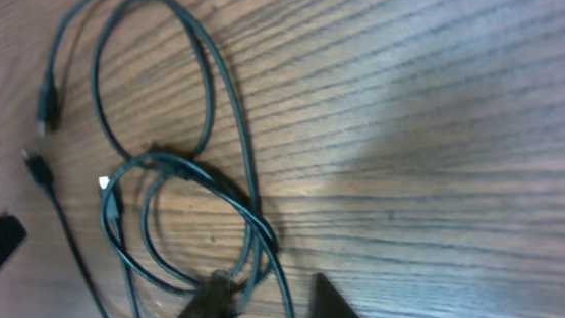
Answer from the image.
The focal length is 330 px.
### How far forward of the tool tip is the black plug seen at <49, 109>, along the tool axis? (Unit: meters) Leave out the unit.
0.162

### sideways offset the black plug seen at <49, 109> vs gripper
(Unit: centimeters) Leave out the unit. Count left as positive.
16.7

